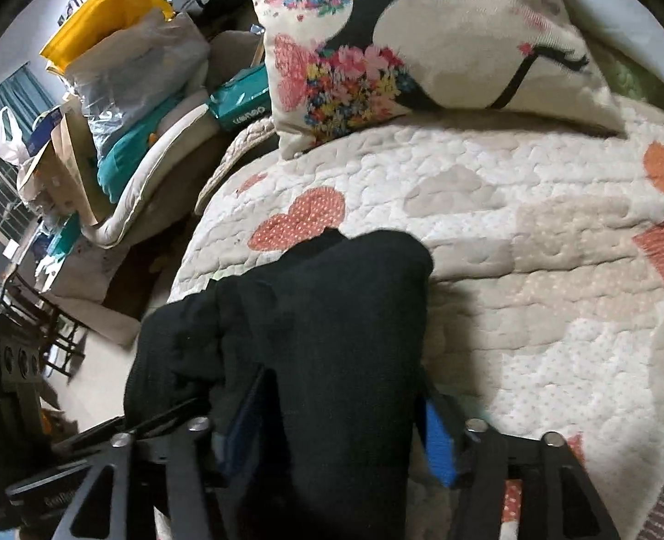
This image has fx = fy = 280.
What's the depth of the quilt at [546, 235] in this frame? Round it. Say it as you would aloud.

twelve centimetres

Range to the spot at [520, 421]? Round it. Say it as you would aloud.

ten centimetres

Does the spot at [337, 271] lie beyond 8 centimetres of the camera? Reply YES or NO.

YES

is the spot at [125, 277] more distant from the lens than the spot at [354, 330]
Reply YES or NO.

YES

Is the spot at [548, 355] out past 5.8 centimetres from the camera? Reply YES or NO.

YES

